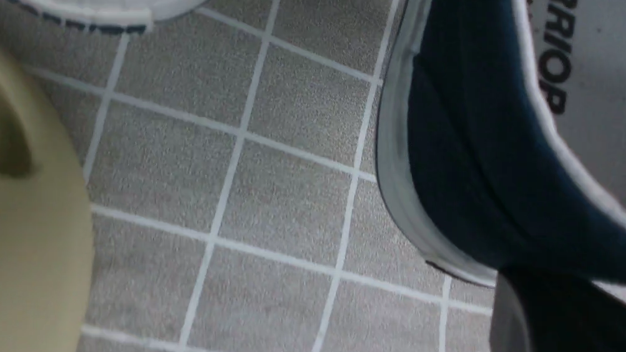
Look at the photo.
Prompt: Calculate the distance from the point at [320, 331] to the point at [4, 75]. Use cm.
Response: roughly 14.6 centimeters

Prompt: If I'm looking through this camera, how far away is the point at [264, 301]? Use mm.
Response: Approximately 220 millimeters.

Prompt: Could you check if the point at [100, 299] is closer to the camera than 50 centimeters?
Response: Yes

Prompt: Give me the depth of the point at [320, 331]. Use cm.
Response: The point at [320, 331] sits about 22.5 centimeters away.

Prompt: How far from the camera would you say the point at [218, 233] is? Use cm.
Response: The point at [218, 233] sits about 21.9 centimeters away.

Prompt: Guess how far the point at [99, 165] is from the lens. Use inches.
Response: About 8.2 inches from the camera.

